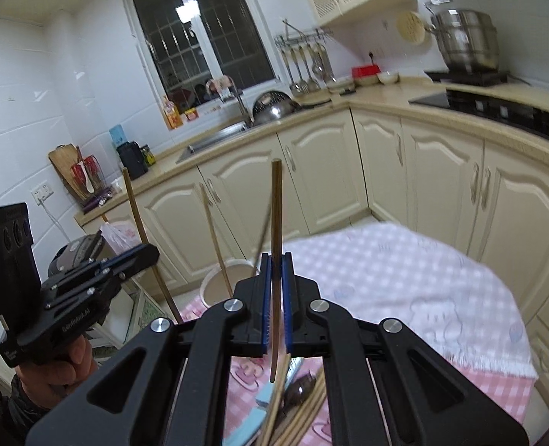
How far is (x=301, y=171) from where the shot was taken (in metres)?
1.25

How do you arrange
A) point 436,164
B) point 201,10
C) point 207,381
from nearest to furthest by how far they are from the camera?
point 207,381 → point 436,164 → point 201,10

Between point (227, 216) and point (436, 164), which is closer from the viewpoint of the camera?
point (436, 164)

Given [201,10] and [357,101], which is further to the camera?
[201,10]

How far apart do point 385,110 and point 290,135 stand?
49.5 centimetres

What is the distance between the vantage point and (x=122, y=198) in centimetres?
108.6

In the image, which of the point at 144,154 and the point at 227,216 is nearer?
the point at 227,216

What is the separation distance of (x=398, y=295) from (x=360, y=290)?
5.9cm

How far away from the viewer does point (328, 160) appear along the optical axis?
1.25m

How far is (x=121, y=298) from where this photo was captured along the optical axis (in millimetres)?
933

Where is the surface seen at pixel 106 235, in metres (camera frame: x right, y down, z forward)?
(-0.921, 0.091, 1.054)

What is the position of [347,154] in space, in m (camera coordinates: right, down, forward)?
(0.418, -0.386, 1.256)

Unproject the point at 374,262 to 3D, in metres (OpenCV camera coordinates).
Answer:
(0.163, 0.067, 0.357)

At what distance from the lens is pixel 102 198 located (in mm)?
1119

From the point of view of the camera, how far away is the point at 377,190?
49.84 inches

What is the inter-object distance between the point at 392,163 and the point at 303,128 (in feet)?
1.57

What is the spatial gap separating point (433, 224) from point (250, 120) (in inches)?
49.13

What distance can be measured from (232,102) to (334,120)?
0.75 meters

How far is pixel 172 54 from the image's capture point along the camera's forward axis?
50.04 inches

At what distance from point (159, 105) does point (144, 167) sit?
0.49m

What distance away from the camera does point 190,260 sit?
137.8 cm

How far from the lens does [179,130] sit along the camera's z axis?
1.51 metres

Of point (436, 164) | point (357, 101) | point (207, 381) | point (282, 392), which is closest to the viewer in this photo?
point (207, 381)
